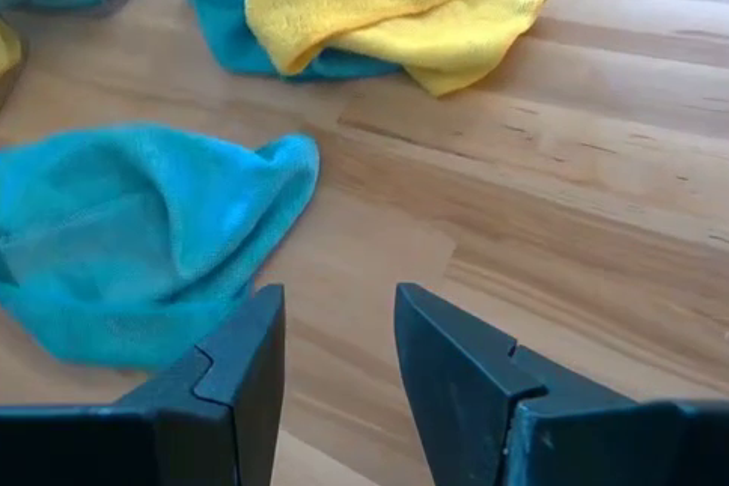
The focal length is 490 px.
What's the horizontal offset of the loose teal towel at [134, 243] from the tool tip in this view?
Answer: 4.4in left
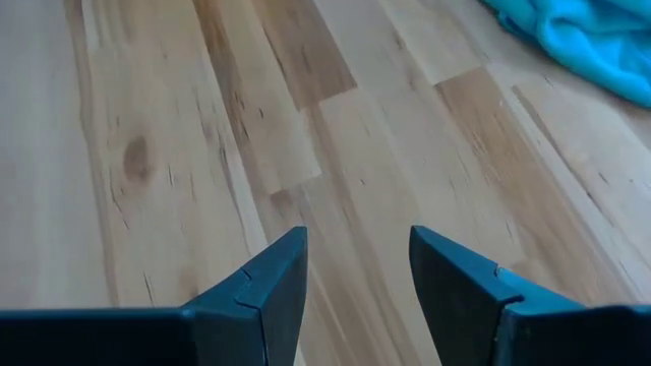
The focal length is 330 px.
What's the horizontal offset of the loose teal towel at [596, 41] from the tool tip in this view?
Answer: 6.2in right
